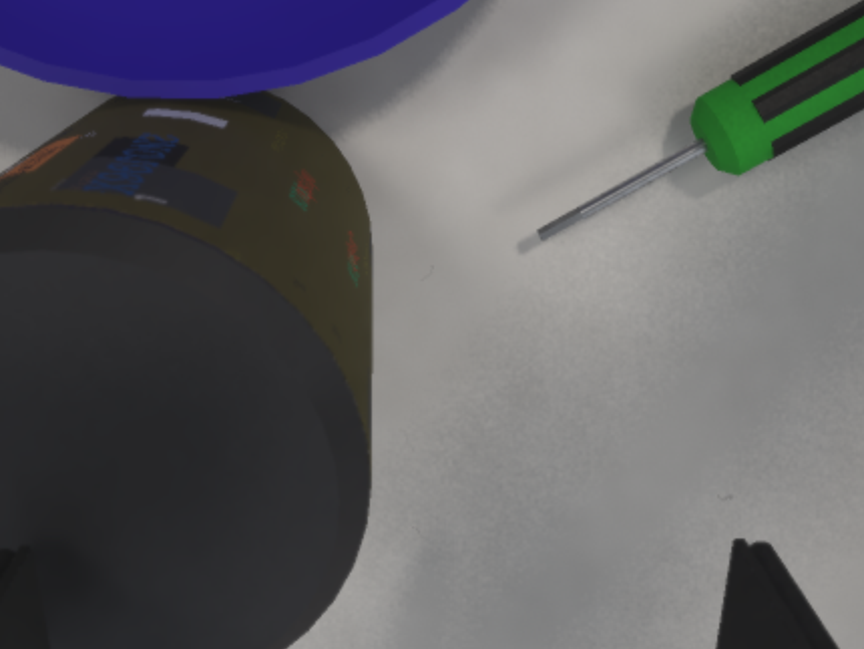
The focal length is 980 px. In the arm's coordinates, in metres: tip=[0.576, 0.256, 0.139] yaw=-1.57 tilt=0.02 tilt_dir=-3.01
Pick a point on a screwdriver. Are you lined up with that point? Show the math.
Screwdriver: pixel (846, 63)
Going straight down, the gripper lands at: (378, 297)
Offset right in the picture ~ 0.091 m
Offset up in the picture ~ 0.054 m
Picture right, in the arm's axes = (cos(yaw), sin(yaw)) = (cos(-1.57), sin(-1.57)) = (0.001, -1.000)
Picture up, in the arm's axes = (-sin(yaw), cos(yaw)) = (1.000, 0.001)
Move = offset right * picture right + offset up * picture up = 0.091 * (0.001, -1.000) + 0.054 * (1.000, 0.001) = (0.054, -0.091) m
New position = tip + move = (0.576, 0.256) + (0.054, -0.091) = (0.630, 0.165) m
Length of the move = sqrt(0.054**2 + (-0.091)**2) = 0.106 m
Lined up (within 0.02 m)? 0.106 >= 0.02, so no
